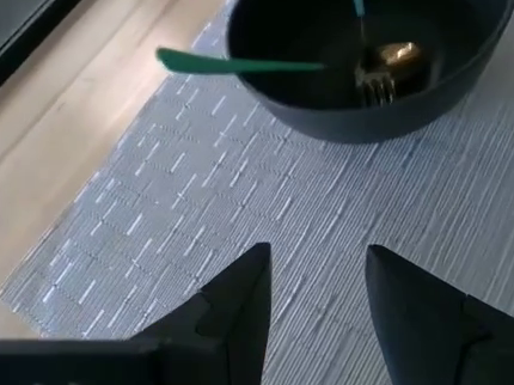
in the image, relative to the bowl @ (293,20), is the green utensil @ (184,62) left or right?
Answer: left
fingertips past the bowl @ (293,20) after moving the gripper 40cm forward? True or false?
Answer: true
